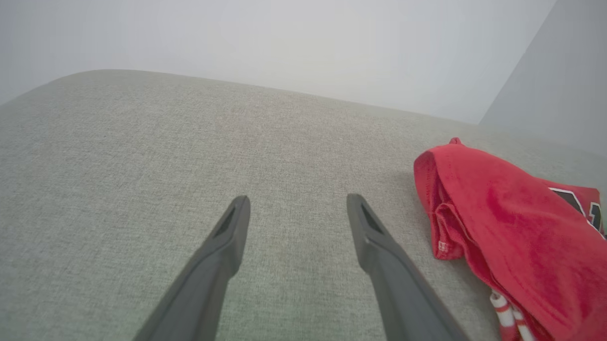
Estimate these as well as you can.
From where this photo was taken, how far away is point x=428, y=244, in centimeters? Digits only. 19.3
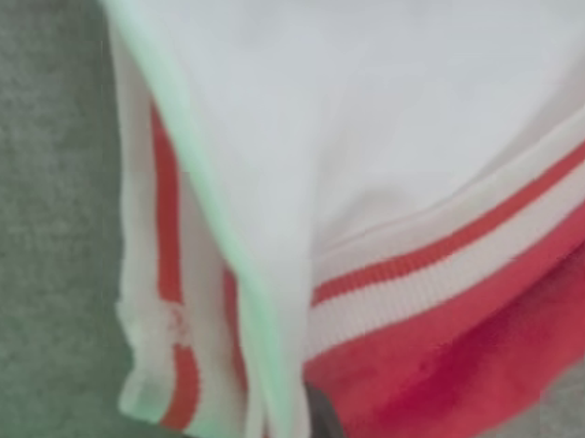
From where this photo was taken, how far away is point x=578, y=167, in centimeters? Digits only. 10.7
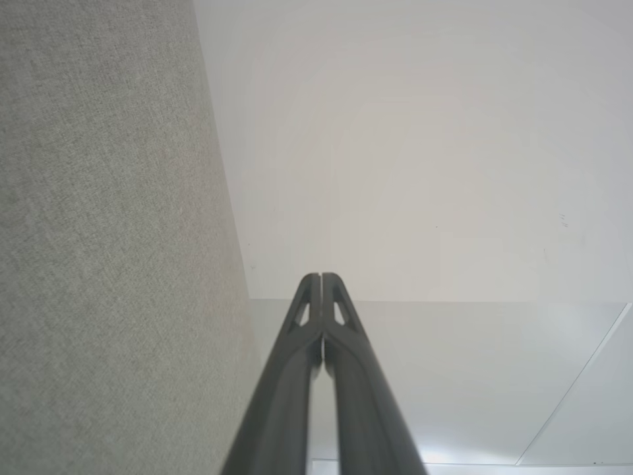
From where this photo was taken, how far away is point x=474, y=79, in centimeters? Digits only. 46.4
